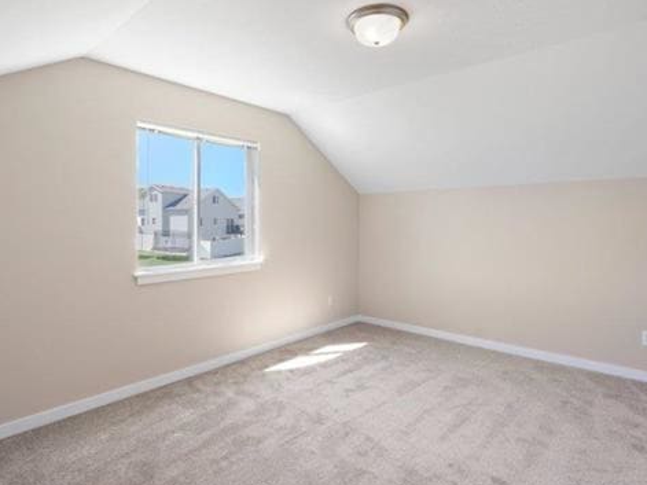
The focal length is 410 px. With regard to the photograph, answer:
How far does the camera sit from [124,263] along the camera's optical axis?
285cm

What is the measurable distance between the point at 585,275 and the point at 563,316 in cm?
40

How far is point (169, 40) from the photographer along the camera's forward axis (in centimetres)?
234

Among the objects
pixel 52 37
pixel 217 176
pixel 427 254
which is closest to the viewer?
pixel 52 37

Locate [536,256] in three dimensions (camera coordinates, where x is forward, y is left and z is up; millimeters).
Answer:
(3814, -1908, -118)

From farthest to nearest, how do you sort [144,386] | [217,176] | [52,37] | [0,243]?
[217,176], [144,386], [0,243], [52,37]

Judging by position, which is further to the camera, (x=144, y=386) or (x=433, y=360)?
(x=433, y=360)

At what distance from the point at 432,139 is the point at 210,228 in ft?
6.90

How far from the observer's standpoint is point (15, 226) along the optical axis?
2331 mm

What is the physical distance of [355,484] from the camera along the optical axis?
6.70 feet

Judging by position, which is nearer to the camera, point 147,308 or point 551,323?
point 147,308

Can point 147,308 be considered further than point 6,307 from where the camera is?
Yes

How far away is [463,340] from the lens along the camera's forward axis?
14.0 ft

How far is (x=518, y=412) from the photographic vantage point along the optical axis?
2.78 m

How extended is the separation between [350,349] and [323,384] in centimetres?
85

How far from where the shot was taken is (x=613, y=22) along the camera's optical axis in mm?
2181

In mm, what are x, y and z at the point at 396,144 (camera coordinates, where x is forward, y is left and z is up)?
(3917, -684, 930)

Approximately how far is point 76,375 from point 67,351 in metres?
0.18

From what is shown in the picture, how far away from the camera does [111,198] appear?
276 cm

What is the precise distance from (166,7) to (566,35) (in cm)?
216

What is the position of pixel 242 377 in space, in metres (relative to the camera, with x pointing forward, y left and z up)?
(3.28, 0.65, -1.06)

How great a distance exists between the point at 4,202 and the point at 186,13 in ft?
4.90

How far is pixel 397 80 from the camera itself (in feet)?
10.1
